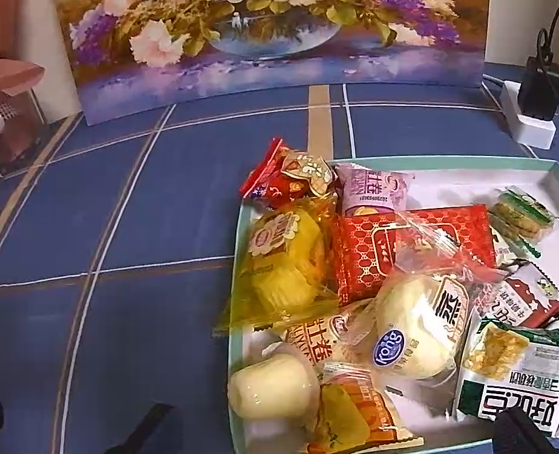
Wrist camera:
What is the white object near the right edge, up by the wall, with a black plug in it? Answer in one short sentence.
It is a power strip.
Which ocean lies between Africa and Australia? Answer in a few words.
The Indian Ocean
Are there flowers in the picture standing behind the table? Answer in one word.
Yes
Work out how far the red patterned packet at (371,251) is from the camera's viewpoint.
22.8 cm
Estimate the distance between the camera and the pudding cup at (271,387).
17.7 cm
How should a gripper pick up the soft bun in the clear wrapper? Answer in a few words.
Gently, without squeezing hard
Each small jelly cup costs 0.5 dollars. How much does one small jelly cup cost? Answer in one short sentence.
One small jelly cup costs 0.5 dollars.
